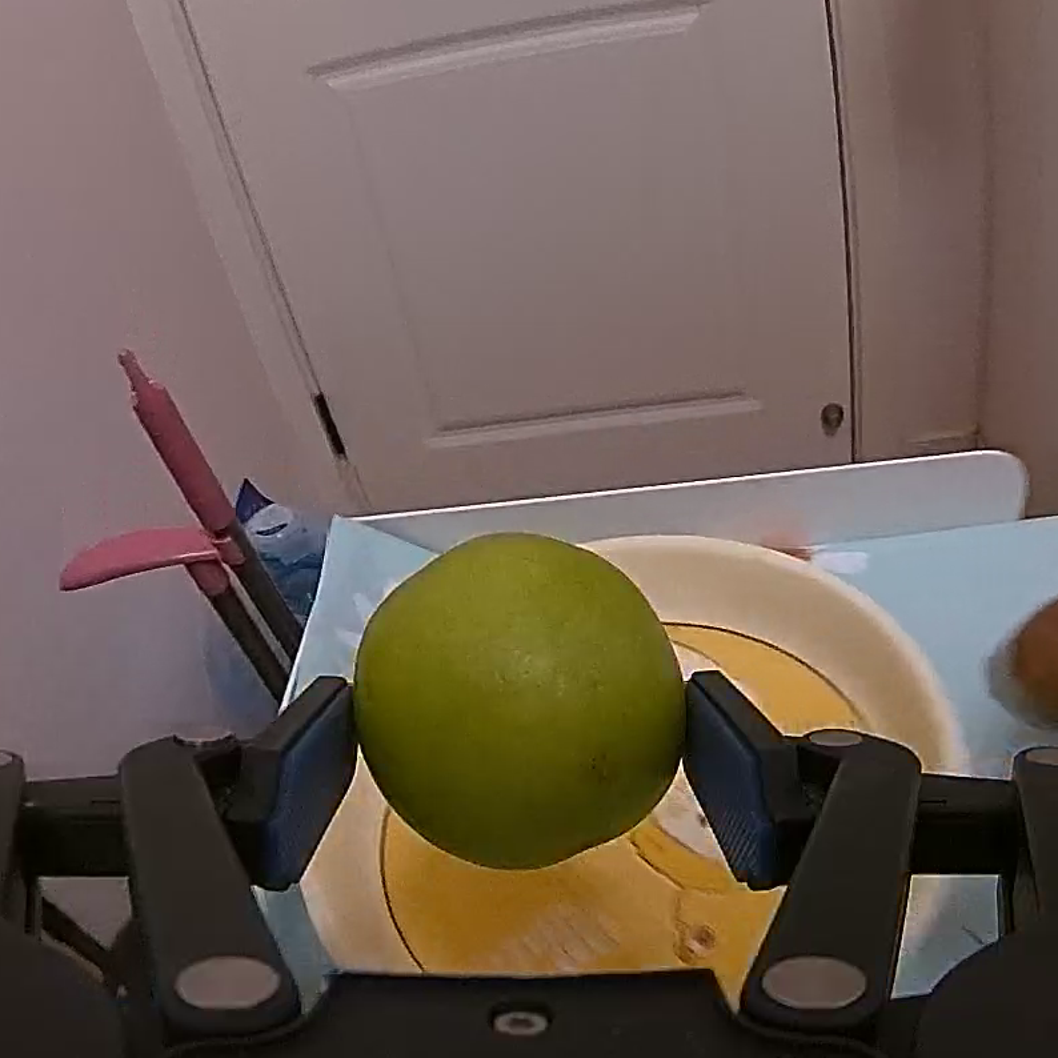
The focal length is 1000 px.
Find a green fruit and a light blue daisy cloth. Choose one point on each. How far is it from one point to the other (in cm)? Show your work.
Green fruit: at (516, 676), depth ≈ 13.0 cm
Light blue daisy cloth: at (960, 592), depth ≈ 34.7 cm
Offset in the image plane ≈ 16.6 cm
Depth offset = 34.7 - 13.0 = 21.7 cm
Straight-line distance = √(offset in the image plane² + depth offset²) = √(16.6² + 21.7²) = 27.3 cm
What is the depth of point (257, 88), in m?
1.155
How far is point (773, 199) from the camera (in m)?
1.199
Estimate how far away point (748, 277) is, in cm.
127.3
